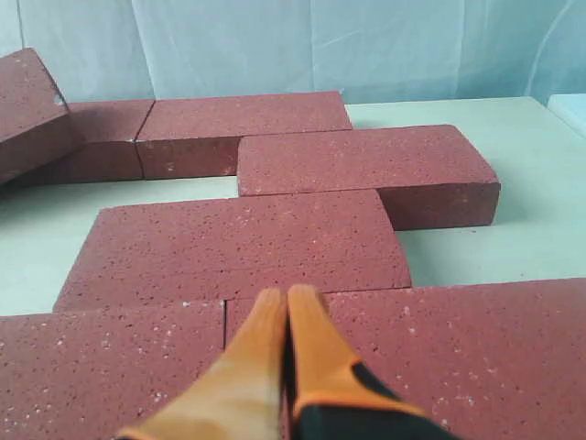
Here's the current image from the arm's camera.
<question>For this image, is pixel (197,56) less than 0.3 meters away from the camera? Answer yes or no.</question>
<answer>No.</answer>
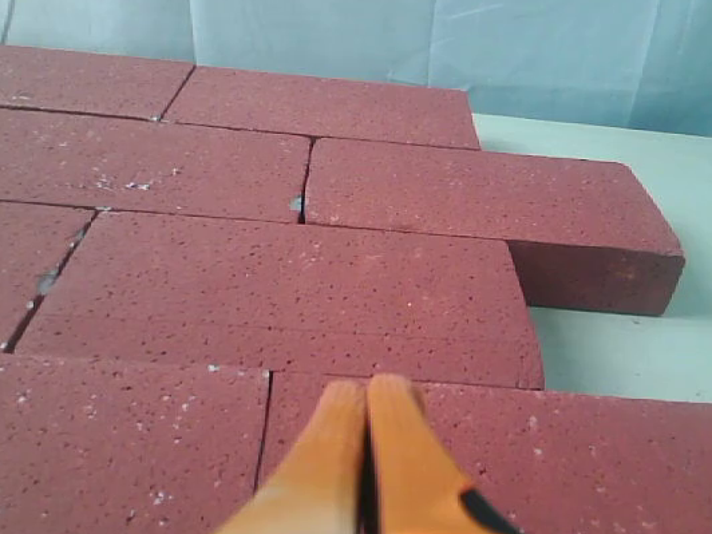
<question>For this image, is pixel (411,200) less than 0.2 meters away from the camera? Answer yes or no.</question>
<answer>No.</answer>
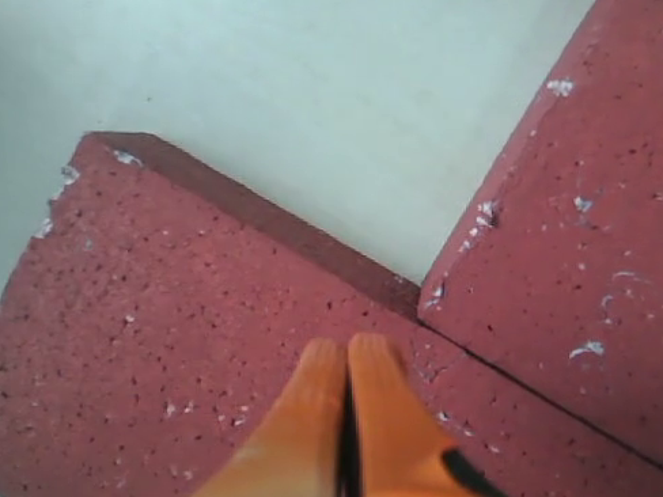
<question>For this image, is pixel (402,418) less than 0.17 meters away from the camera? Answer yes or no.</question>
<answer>Yes.</answer>
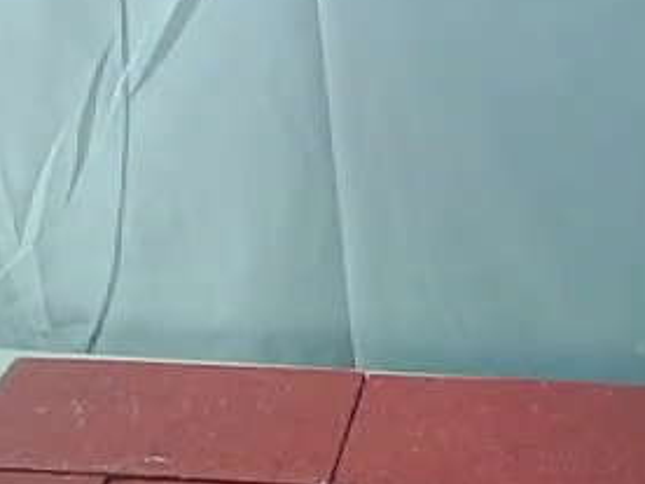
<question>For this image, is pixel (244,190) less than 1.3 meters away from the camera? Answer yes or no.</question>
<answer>Yes.</answer>
